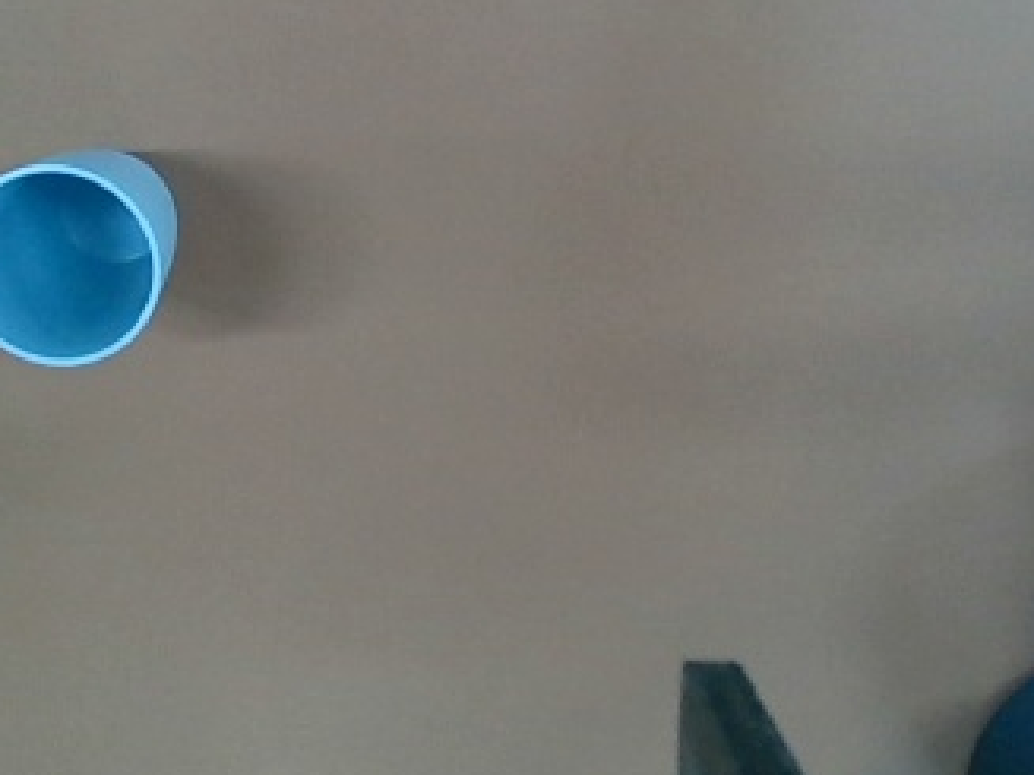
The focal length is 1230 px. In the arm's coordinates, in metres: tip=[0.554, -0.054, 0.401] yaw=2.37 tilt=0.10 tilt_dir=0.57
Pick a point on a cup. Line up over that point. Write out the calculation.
Cup: at (64, 241)
Going straight down, the gripper lands at: (398, 192)
Error right in the picture: about -0.149 m
Error up in the picture: about -0.018 m
Picture right, in the arm's axes = (cos(yaw), sin(yaw)) = (cos(2.37), sin(2.37)) = (-0.717, 0.697)
Picture up, in the arm's axes = (-sin(yaw), cos(yaw)) = (-0.697, -0.717)
Move = error right * picture right + error up * picture up = -0.149 * (-0.717, 0.697) + (-0.018) * (-0.697, -0.717) = (0.119, -0.091) m
Goal = tip + move = (0.554, -0.054) + (0.119, -0.091) = (0.673, -0.145) m
Length of the move = sqrt(0.119^2 + (-0.091)^2) = 0.150 m
Lined up already (within 0.02 m)? 0.150 >= 0.02, so no
